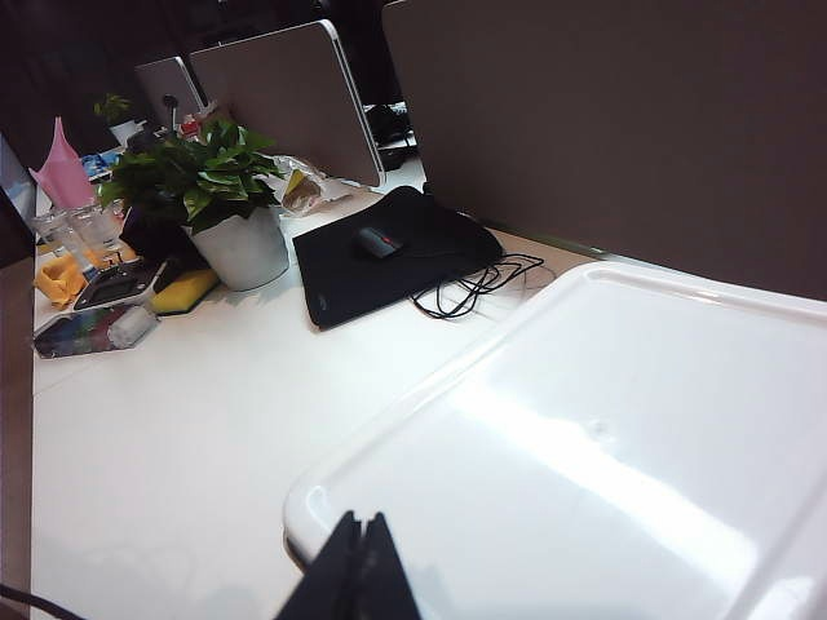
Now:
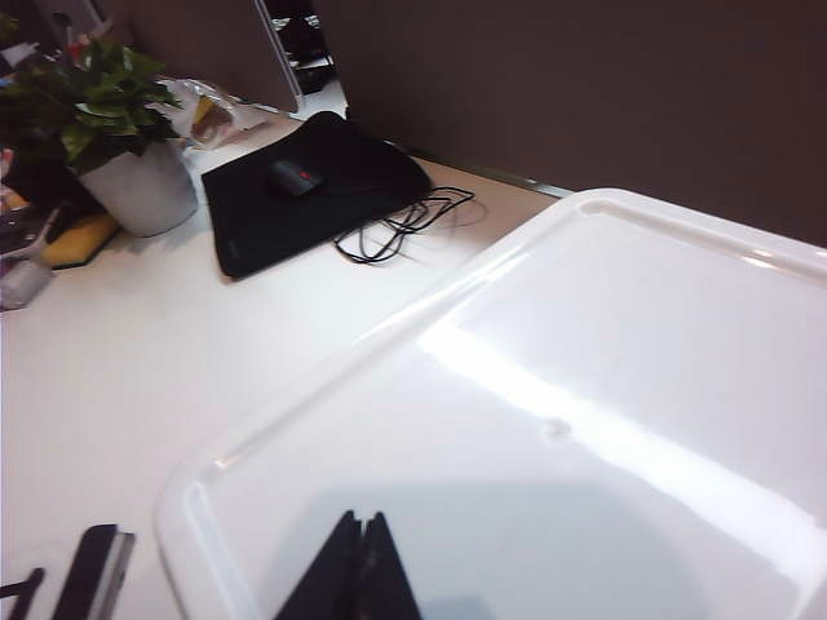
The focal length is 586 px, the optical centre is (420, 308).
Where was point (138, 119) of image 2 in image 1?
[249, 187]
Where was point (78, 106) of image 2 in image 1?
[200, 174]
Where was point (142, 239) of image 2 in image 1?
[238, 293]
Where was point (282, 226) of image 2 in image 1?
[366, 284]
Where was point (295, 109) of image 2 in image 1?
[377, 183]
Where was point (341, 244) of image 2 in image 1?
[420, 301]
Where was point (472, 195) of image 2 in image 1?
[541, 262]
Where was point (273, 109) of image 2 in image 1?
[356, 183]
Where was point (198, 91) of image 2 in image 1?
[292, 166]
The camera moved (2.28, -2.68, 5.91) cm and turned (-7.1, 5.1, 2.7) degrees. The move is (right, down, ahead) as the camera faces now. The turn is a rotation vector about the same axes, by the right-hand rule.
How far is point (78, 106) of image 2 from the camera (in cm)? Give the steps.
In image 1: (200, 174)
Lens distortion: small
Corrected for the turn = (200, 174) rotated by (7.1, -5.1, -2.7) degrees = (120, 101)
Shift in x = 120 − 78 = 42 px
Pixels from centre = 120 − 420 = -300 px
Depth = (focal length × move right − pixels from centre × move ahead) ÷ shift = (586 × 2.28 − (-300) × 5.91) ÷ 42 = (1336.08 − (-1773)) ÷ 42 = 3109.08 ÷ 42 = 74.0 cm
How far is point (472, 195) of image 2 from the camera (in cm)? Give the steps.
In image 1: (541, 262)
Lens distortion: small
Corrected for the turn = (541, 262) rotated by (7.1, -5.1, -2.7) degrees = (485, 185)
Shift in x = 485 − 472 = 13 px
Pixels from centre = 485 − 420 = 65 px
Depth = (focal length × move right − pixels from centre × move ahead) ÷ shift = (586 × 2.28 − 65 × 5.91) ÷ 13 = (1336.08 − 384.15) ÷ 13 = 951.93 ÷ 13 = 73.2 cm
